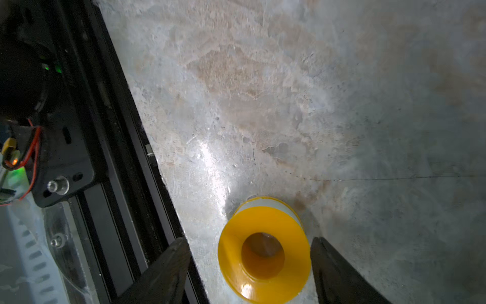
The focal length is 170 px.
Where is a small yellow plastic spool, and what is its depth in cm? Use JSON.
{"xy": [255, 269], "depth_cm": 11.5}
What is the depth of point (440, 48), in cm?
11.3
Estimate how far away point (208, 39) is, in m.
0.14
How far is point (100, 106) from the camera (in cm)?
15.6
